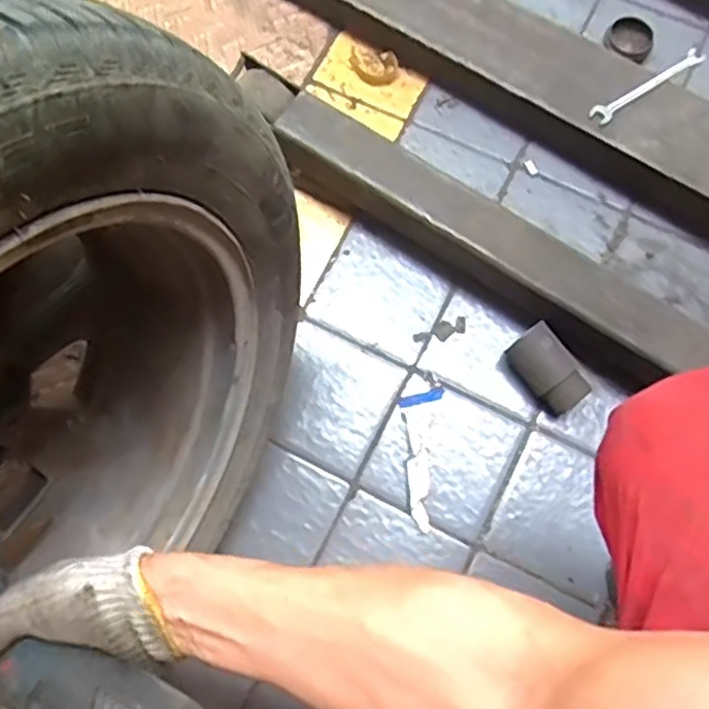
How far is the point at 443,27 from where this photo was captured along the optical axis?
919mm

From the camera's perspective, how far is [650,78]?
878 mm

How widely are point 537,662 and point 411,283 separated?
1.960 feet

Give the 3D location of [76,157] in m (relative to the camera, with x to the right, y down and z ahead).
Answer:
(-0.137, -0.097, 0.346)

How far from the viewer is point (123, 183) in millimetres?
395

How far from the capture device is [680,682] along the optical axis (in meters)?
0.27

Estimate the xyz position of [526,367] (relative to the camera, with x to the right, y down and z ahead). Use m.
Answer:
(0.198, 0.015, 0.813)

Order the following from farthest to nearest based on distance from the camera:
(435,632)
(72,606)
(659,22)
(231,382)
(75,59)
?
(659,22) → (231,382) → (72,606) → (435,632) → (75,59)

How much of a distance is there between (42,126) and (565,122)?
2.354ft

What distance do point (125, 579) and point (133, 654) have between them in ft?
0.15

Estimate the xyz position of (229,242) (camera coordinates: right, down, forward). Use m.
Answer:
(-0.095, -0.085, 0.536)

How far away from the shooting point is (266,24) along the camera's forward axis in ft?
3.27

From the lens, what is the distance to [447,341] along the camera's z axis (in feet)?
2.83

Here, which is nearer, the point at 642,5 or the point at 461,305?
the point at 461,305

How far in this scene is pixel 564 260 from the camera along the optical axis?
78.7 centimetres

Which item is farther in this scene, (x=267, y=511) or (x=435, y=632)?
(x=267, y=511)

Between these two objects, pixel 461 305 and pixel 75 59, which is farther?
pixel 461 305

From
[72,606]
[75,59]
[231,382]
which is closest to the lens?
[75,59]

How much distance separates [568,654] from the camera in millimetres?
336

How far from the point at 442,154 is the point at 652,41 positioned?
336mm

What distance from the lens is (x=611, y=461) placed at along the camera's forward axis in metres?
0.43

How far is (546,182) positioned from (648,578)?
0.62 meters

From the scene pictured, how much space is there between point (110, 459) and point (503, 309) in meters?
0.48
